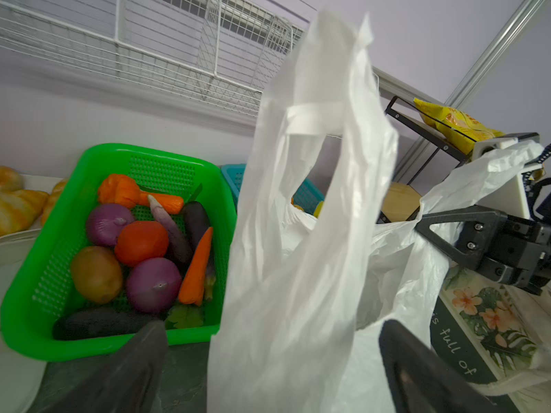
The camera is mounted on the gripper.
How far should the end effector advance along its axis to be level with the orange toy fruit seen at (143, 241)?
Around 23.9 cm forward.
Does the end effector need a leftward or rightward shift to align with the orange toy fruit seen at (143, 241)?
Looks like left.
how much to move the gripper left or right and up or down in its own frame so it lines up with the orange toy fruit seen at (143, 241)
Move the gripper 18.9 cm left and 12.4 cm down.
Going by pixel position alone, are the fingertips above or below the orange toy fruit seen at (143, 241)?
The fingertips appear below the orange toy fruit seen at (143, 241) in the photo.
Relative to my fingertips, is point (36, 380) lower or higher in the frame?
Point (36, 380) is lower in the frame.
